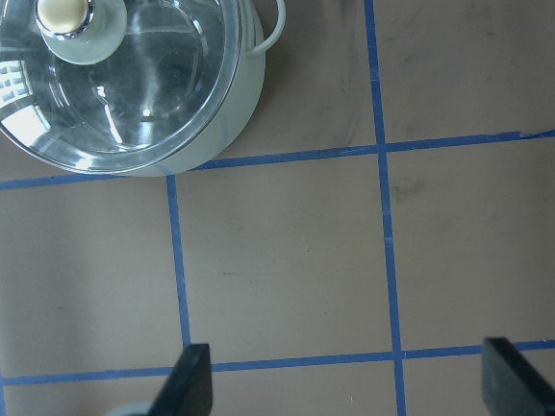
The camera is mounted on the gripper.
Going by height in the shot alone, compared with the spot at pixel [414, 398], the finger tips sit higher.
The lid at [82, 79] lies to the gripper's left.
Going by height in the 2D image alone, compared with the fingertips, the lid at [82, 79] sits higher.
